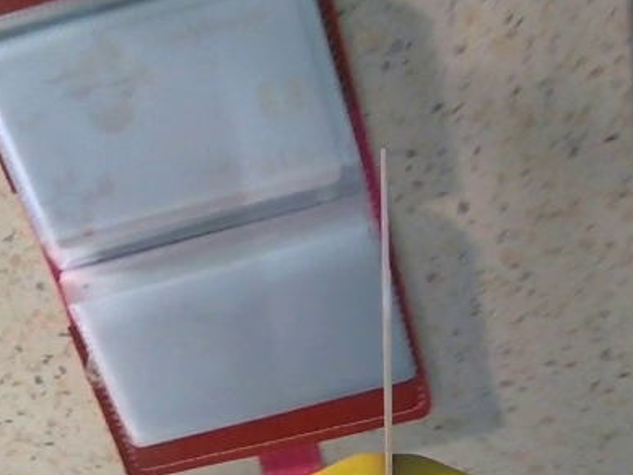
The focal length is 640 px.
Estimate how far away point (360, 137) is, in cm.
18.3
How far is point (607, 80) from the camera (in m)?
0.185
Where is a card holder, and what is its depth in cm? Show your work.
Position in the image: (157, 74)
Edges: (37, 237), (366, 149)
Apparent size = √((366 − 37)² + (237 − 149)²) = 341 px
Physical size ≈ 9.8 cm
Distance from the camera = focal length × physical size ÷ apparent size = 640 × 9.8 ÷ 341 = 18.4 cm
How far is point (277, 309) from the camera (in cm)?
19.2
